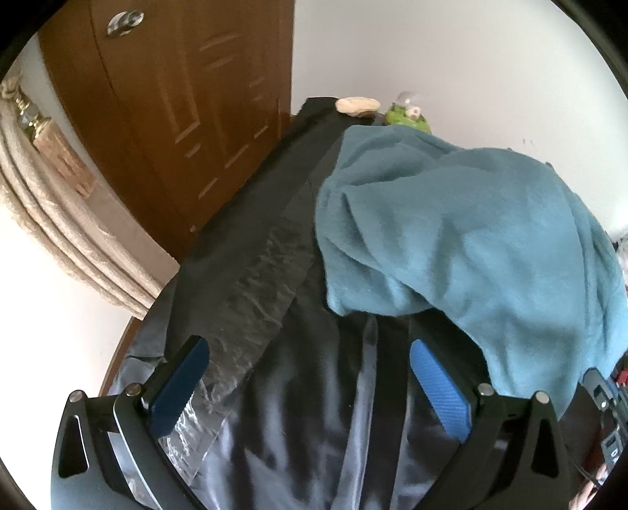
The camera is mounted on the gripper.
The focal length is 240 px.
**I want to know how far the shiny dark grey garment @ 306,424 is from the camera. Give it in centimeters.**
16.2

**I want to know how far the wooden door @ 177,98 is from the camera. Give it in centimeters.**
51.7

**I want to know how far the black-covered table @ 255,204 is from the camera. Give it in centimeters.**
24.9

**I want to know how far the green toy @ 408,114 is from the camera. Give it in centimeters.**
26.9

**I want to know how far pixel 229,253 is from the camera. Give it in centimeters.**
22.0

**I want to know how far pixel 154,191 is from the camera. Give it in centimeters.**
64.4

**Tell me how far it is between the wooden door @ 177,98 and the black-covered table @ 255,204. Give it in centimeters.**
61.9

